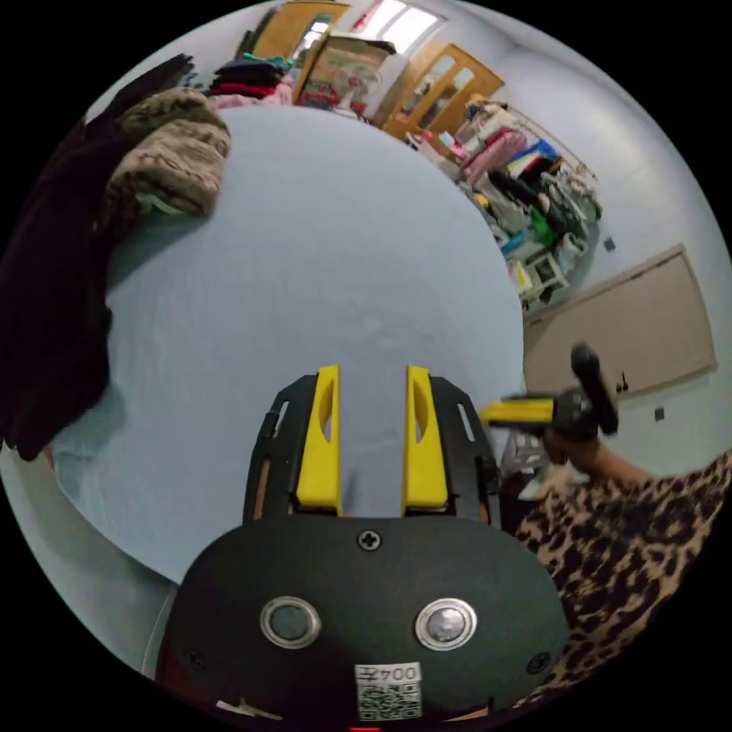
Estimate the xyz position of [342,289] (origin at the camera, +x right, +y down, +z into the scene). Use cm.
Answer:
(-2.6, -8.6, 20.9)

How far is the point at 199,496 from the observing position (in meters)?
0.11

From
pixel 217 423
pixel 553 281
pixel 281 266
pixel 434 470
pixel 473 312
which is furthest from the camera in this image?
pixel 553 281

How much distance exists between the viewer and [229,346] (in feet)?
0.49

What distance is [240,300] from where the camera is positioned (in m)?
0.16

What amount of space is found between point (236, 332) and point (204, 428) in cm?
7.9

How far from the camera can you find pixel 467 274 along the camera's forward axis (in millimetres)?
334

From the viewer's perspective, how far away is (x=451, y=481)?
6.6 cm

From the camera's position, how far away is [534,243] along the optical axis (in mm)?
1296

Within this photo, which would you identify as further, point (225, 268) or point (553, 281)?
point (553, 281)

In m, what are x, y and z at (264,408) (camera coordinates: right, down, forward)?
(-0.079, 0.026, 0.152)

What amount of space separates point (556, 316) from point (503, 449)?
7.351ft

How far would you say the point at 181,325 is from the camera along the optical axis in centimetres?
13.3

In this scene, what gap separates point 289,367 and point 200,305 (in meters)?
0.10

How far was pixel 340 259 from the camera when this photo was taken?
0.714 feet

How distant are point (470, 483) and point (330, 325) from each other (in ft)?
0.55

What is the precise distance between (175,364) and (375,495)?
198 mm

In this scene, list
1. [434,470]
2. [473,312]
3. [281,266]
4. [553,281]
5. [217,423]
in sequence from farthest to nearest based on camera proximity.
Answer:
[553,281] → [473,312] → [281,266] → [217,423] → [434,470]

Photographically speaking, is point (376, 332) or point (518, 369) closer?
point (376, 332)

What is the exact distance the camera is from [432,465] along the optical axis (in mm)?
71

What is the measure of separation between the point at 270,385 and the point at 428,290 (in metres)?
0.23

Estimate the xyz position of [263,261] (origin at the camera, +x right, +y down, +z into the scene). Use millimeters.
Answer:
(-101, -107, 177)

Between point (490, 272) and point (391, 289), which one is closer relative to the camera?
point (391, 289)
